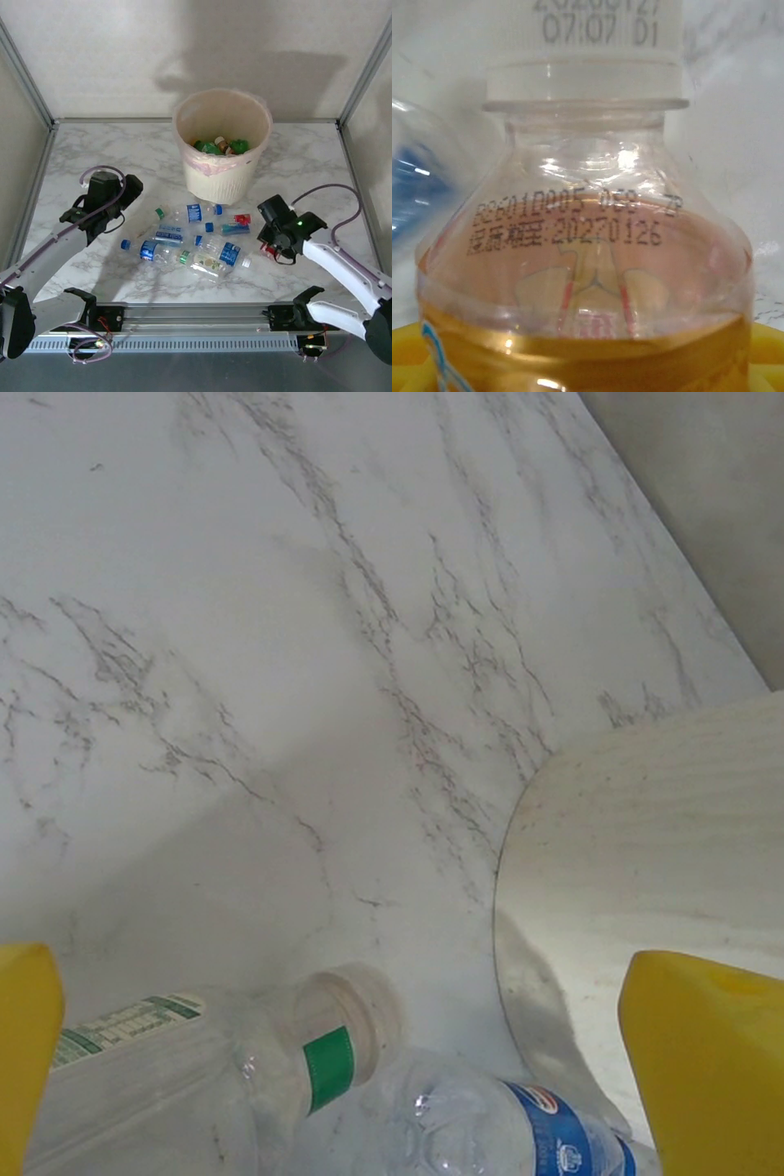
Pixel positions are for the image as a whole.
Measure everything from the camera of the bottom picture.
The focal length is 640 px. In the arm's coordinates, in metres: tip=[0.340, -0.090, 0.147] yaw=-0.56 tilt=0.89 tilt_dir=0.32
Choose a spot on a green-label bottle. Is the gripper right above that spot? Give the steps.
Green-label bottle: pixel (306, 1053)
Going straight down, the gripper lands at: (77, 915)
Offset right in the image ≈ 0.059 m
Offset up in the image ≈ -0.042 m
Image right, in the arm's axes = (cos(yaw), sin(yaw)) = (cos(-0.56), sin(-0.56)) = (0.847, -0.531)
Image up, in the arm's axes = (-sin(yaw), cos(yaw)) = (0.531, 0.847)
Move = offset right × image right + offset up × image up = 0.059 × (0.847, -0.531) + (-0.042) × (0.531, 0.847) = (0.028, -0.067) m
Goal = tip + move = (0.340, -0.090) + (0.028, -0.067) = (0.368, -0.157) m
Distance to move = √(0.028² + (-0.067)²) = 0.073 m
Lined up (within 0.02 m)? 0.073 ≥ 0.02, so no
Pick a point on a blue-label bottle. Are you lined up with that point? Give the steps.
Blue-label bottle: pixel (541, 1136)
Going straight down, the gripper lands at: (77, 915)
Offset right in the image ≈ 0.157 m
Offset up in the image ≈ -0.085 m
Image right, in the arm's axes = (cos(yaw), sin(yaw)) = (cos(-0.56), sin(-0.56)) = (0.847, -0.531)
Image up, in the arm's axes = (-sin(yaw), cos(yaw)) = (0.531, 0.847)
Move = offset right × image right + offset up × image up = 0.157 × (0.847, -0.531) + (-0.085) × (0.531, 0.847) = (0.088, -0.155) m
Goal = tip + move = (0.340, -0.090) + (0.088, -0.155) = (0.428, -0.245) m
Distance to move = √(0.088² + (-0.155)²) = 0.178 m
Lined up (within 0.02 m)? 0.178 ≥ 0.02, so no
